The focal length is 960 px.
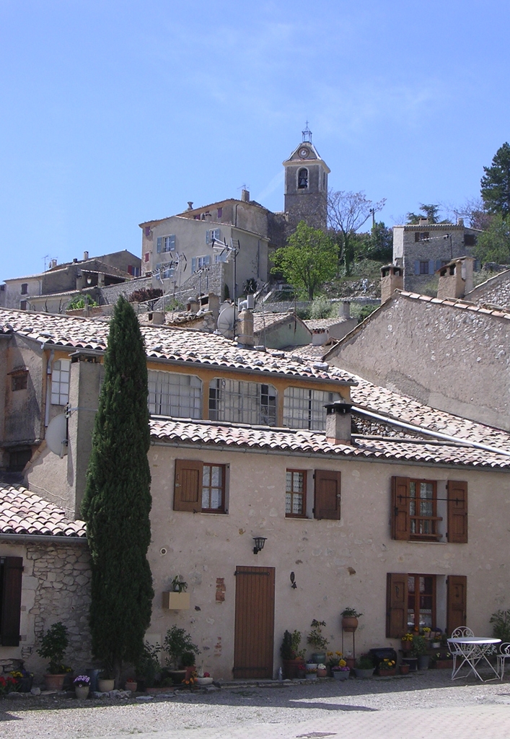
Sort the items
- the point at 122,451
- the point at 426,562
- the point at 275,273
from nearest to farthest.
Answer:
the point at 122,451, the point at 426,562, the point at 275,273

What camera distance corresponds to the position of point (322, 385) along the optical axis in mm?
25734

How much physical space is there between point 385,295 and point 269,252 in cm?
4768

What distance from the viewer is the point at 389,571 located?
826 inches

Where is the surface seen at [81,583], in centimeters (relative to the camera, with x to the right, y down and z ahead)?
(-318, 392, 1756)

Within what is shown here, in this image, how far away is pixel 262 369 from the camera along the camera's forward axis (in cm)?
2452

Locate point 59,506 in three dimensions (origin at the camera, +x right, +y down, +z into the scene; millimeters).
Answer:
(-3797, 2655, 18625)

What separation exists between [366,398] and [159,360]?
7.13 meters

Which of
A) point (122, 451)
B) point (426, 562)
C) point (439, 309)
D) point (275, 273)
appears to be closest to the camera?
point (122, 451)

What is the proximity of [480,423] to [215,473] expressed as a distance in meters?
9.81

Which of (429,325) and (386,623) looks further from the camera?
(429,325)

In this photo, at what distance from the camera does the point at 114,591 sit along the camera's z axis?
17047 mm

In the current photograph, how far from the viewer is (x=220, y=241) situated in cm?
7000

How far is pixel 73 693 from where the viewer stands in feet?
53.5

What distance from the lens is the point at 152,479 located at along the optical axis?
61.2ft

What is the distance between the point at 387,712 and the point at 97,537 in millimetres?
5876

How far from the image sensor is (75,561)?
17.6 m

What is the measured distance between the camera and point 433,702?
53.5 ft

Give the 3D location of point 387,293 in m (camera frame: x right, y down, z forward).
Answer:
(4.35, -2.51, 31.58)

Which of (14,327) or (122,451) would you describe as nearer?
(122,451)

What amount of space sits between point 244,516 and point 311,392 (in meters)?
6.86

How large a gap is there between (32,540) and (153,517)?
252 cm

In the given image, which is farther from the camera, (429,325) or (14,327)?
(429,325)
